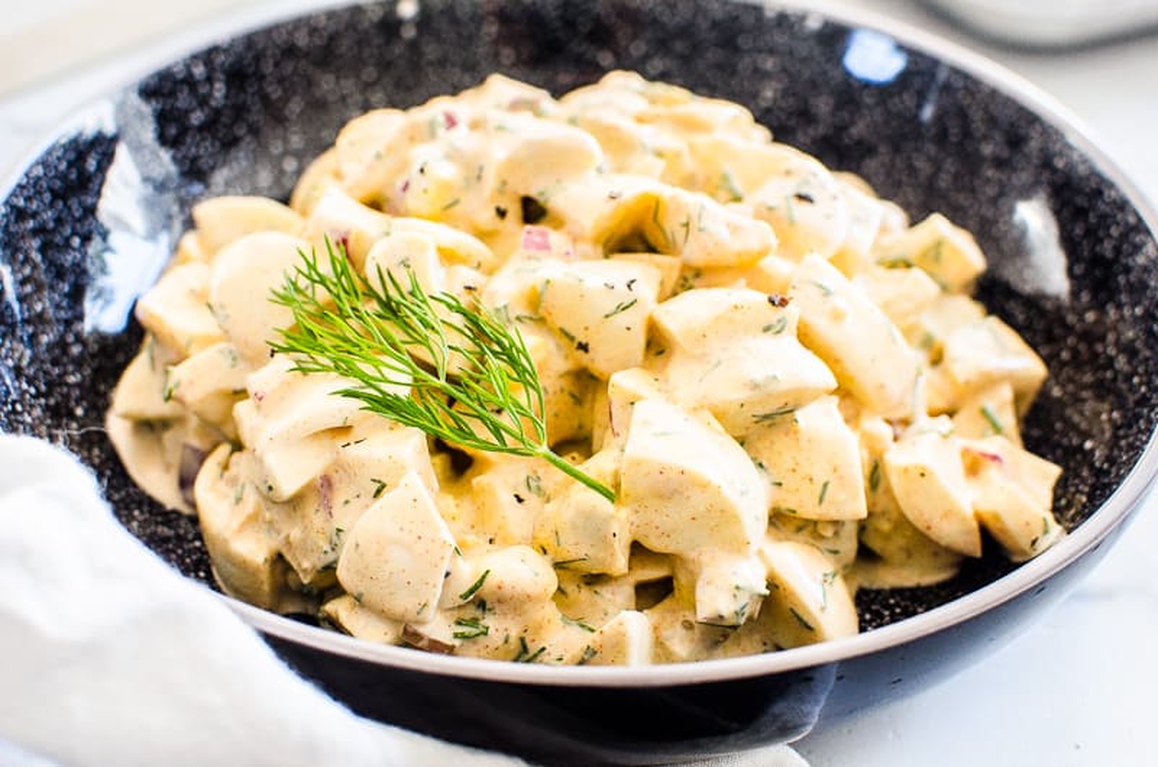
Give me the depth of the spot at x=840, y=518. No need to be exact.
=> 12 in
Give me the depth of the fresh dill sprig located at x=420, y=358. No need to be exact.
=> 12 in
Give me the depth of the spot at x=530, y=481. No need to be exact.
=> 12 in
